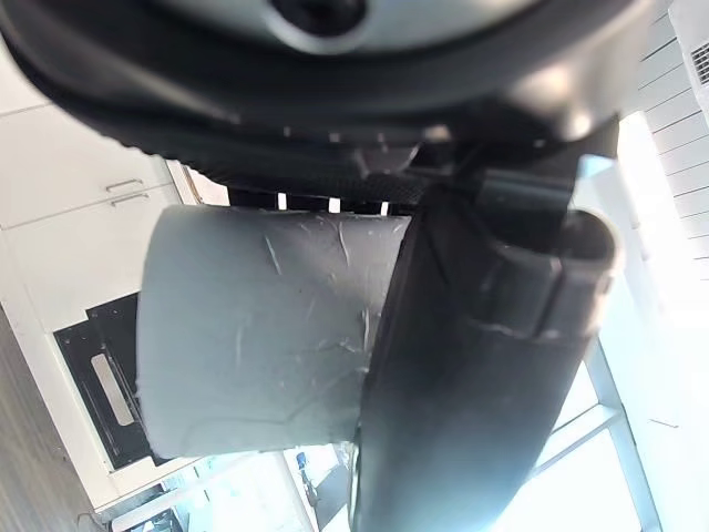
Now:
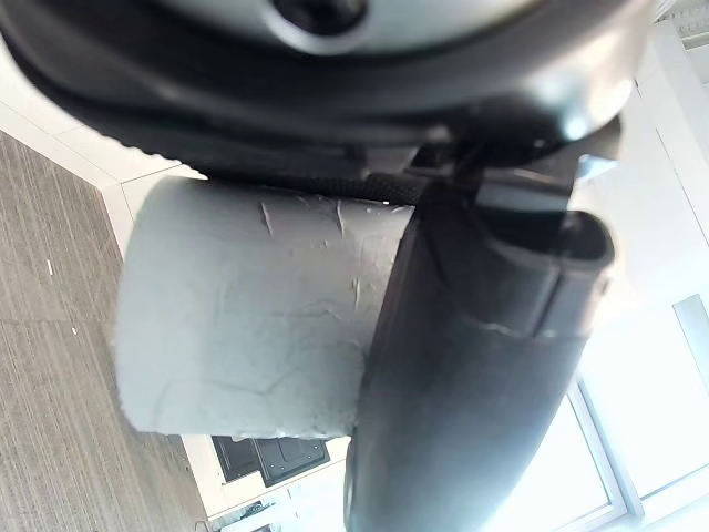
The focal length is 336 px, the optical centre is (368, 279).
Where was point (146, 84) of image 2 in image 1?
on the gripper
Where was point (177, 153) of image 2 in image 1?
on the gripper
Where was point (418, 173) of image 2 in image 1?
on the gripper
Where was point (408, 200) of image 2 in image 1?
moved
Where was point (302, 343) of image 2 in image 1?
moved
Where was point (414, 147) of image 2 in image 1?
on the gripper
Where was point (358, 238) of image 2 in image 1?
moved
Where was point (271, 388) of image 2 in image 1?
moved
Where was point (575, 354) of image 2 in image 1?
on the gripper
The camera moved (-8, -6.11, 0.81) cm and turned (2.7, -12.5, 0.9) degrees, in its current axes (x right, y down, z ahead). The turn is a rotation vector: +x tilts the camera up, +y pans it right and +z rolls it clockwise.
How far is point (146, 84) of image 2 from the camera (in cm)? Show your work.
Match in image 1: it moves with the camera, so can't triangulate
Estimated depth ≈ 4.9 cm
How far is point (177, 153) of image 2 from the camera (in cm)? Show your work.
Match in image 1: it moves with the camera, so can't triangulate
Estimated depth ≈ 6.2 cm
